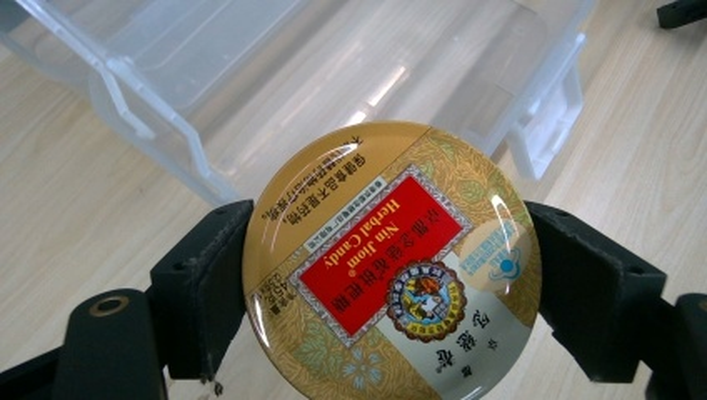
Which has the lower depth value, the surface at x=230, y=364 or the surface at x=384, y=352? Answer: The surface at x=384, y=352
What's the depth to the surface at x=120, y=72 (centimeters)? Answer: Approximately 14.1 centimetres
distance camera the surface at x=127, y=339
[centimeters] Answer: Approximately 5.4 centimetres
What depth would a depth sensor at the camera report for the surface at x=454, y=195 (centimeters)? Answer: Approximately 8.2 centimetres
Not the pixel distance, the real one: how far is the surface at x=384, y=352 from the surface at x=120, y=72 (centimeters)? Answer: Approximately 14.3 centimetres
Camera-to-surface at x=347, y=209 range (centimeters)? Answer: Approximately 8.1 centimetres
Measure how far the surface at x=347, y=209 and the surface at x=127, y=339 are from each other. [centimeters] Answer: Approximately 4.6 centimetres
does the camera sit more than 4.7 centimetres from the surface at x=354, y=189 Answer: Yep
